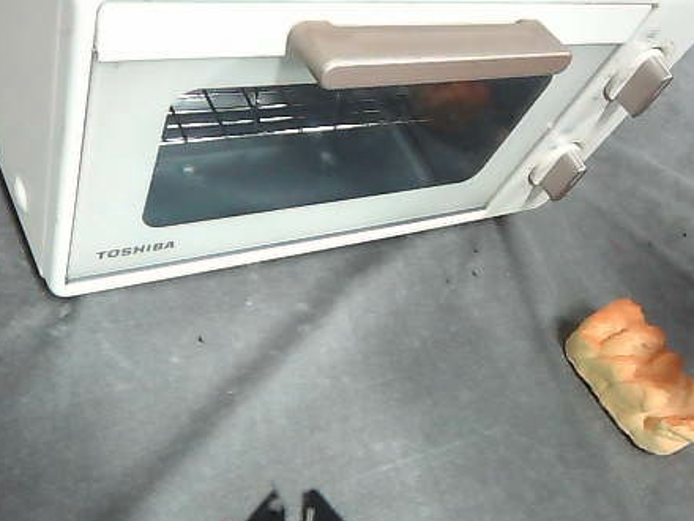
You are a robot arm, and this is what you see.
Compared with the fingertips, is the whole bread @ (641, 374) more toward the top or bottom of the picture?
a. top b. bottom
a
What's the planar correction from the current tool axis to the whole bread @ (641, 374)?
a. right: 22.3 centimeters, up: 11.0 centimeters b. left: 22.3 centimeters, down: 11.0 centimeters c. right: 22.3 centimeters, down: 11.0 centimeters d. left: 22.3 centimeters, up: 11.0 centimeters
c
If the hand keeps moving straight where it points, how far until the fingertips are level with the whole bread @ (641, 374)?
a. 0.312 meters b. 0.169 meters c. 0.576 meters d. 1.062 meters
a
